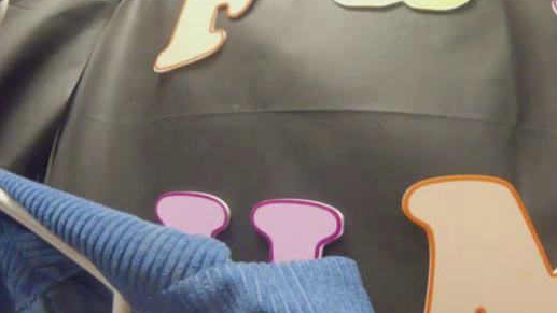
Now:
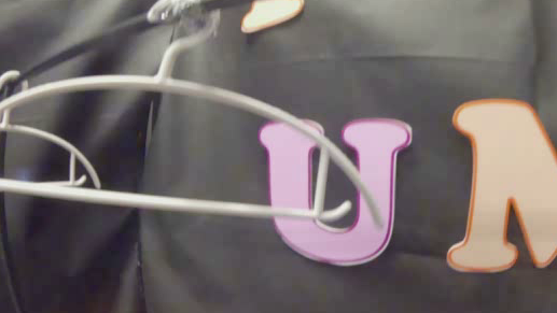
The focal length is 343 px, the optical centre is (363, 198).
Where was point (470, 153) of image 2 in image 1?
[425, 251]
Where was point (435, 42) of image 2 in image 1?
[383, 92]
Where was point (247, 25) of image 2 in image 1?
[161, 63]
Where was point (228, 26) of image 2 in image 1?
[142, 63]
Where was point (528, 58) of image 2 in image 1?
[507, 115]
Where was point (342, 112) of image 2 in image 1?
[256, 186]
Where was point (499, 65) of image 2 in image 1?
[469, 124]
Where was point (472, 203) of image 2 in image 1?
out of view
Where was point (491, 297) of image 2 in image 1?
out of view
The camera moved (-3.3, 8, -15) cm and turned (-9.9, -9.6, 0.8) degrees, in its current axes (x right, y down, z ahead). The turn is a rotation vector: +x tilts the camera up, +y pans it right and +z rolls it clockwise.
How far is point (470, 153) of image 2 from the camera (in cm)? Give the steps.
In image 1: (425, 251)
Lens distortion: too large to triangulate
Depth by eye ≈ 53.3 cm
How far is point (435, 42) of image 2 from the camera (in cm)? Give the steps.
In image 1: (383, 92)
Lens distortion: too large to triangulate
Depth by eye ≈ 54.7 cm
